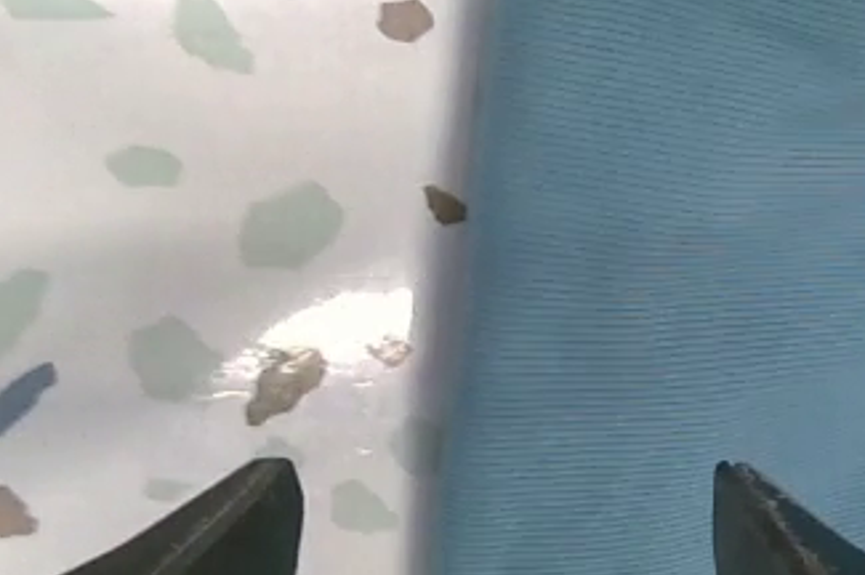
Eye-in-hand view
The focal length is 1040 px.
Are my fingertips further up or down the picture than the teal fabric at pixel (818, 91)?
down

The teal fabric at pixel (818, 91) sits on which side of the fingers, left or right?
right

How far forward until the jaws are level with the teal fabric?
roughly 8.8 centimeters

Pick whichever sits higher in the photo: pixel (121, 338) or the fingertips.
pixel (121, 338)

